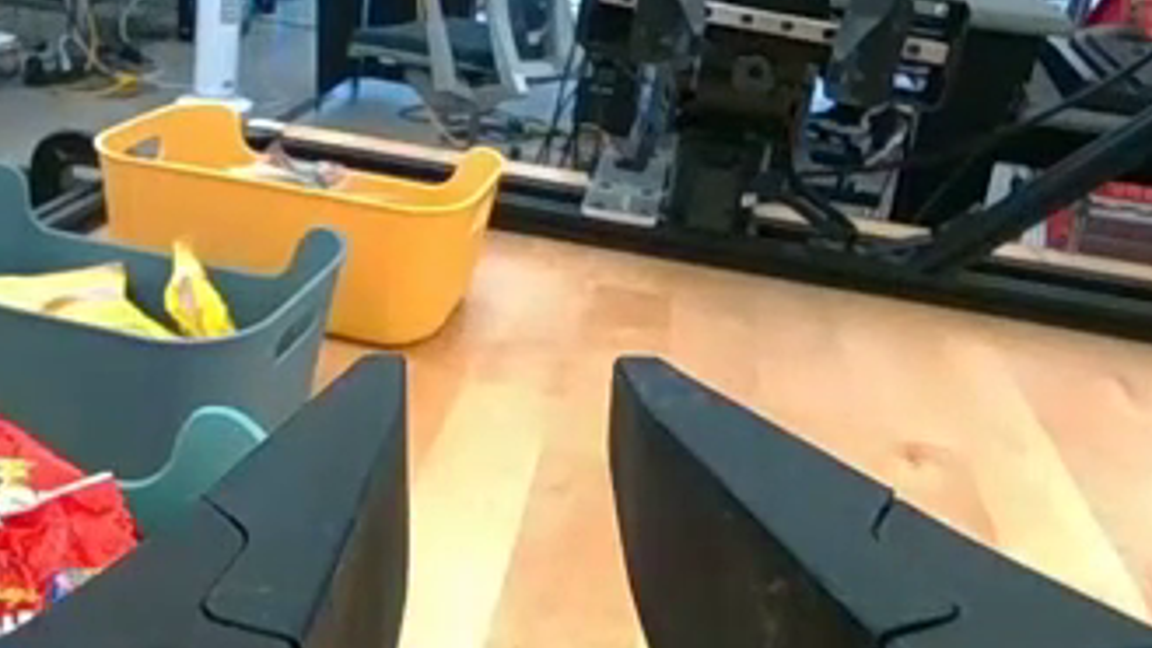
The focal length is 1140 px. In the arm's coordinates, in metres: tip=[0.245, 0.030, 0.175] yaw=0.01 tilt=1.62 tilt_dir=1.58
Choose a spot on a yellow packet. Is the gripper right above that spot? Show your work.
Yellow packet: pixel (194, 302)
Spot straight below the gripper: below the image
Error right in the image ≈ -0.095 m
Error up in the image ≈ 0.336 m
Image right, in the arm's axes = (cos(yaw), sin(yaw)) = (cos(0.01), sin(0.01)) = (1.000, 0.010)
Image up, in the arm's axes = (-sin(yaw), cos(yaw)) = (-0.010, 1.000)
Move = error right · image right + error up · image up = -0.095 · (1.000, 0.010) + 0.336 · (-0.010, 1.000) = (-0.098, 0.335) m
Target = tip + move = (0.245, 0.030) + (-0.098, 0.335) = (0.147, 0.365) m
Distance to move = √((-0.098)² + 0.335²) = 0.349 m
Lined up (within 0.02 m)? 0.349 ≥ 0.02, so no
